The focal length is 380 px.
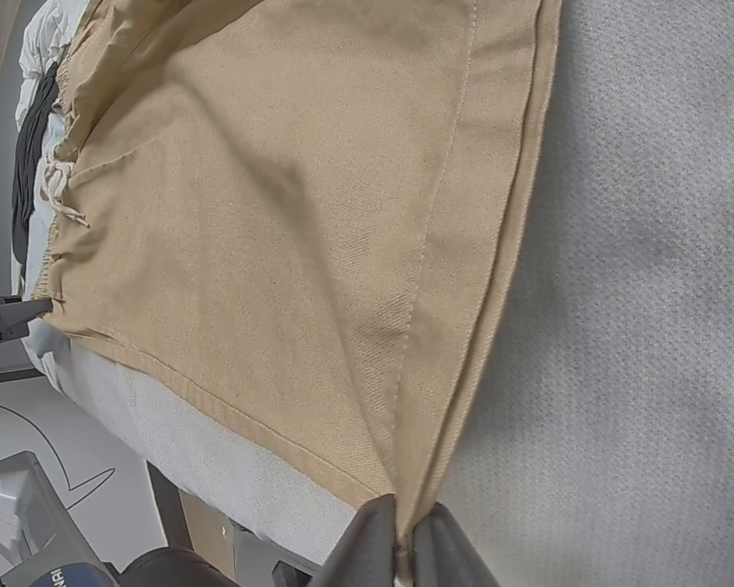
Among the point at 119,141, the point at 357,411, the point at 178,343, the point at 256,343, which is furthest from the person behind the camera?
the point at 119,141

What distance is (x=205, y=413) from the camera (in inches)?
7.80

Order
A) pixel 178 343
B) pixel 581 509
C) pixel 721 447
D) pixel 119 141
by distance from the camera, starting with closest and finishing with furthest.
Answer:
pixel 721 447 < pixel 581 509 < pixel 178 343 < pixel 119 141

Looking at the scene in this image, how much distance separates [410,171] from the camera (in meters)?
0.110

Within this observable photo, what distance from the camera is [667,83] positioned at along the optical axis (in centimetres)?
6.9

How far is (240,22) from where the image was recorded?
0.521 ft

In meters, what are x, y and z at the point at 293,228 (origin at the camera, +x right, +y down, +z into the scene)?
(-0.029, -0.025, 0.147)

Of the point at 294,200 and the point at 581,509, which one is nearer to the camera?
the point at 581,509

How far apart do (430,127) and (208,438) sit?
208 millimetres

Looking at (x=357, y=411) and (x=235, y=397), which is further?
(x=235, y=397)

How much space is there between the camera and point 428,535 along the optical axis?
0.070 metres

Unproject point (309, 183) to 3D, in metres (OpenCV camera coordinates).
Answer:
(-0.021, -0.039, 0.131)

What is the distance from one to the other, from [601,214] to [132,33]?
28.4cm

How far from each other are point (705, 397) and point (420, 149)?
103 mm

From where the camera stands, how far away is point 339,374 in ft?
0.454

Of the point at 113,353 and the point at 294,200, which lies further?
the point at 113,353

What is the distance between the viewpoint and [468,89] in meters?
0.097

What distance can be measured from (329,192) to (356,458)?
0.314ft

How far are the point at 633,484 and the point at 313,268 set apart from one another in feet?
0.415

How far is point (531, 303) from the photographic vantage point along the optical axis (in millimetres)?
97

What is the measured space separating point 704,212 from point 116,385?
41.1cm

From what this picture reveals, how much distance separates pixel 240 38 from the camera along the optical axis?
15.8 cm

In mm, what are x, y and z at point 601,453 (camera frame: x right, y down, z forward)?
(64, 44, 87)
